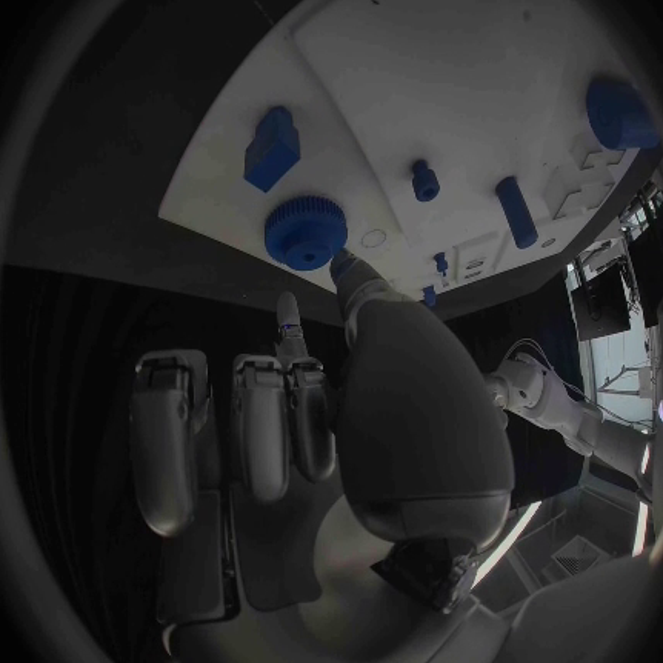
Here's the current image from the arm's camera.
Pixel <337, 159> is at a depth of 9.8 cm.
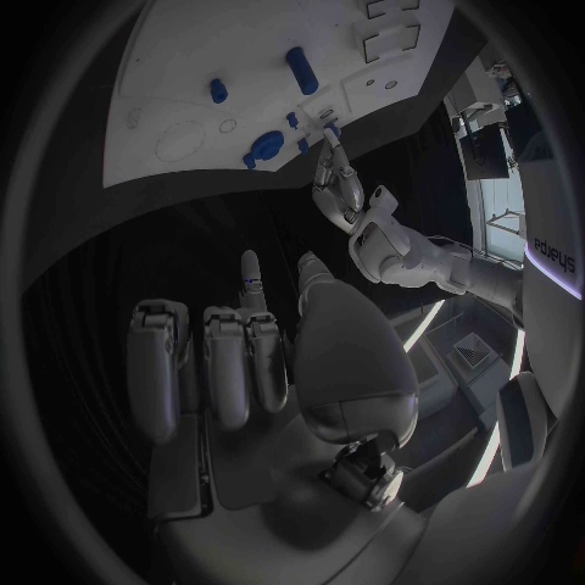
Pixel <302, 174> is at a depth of 56.7 cm.
